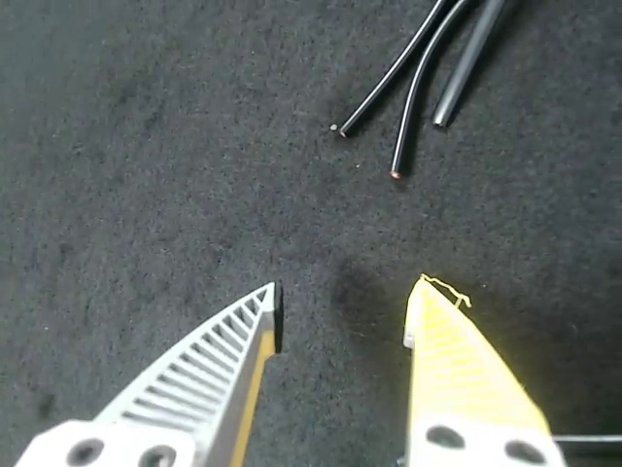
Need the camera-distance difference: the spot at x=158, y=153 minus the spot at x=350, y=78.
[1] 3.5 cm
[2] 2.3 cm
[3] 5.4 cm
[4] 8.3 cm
[2]
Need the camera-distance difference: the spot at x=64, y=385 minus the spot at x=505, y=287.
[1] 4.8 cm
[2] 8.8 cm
[1]
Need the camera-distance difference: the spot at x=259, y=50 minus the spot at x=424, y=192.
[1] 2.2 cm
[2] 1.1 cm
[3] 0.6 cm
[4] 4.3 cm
[1]
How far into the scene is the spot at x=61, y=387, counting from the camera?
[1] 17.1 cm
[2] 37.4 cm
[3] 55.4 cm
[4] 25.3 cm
[1]
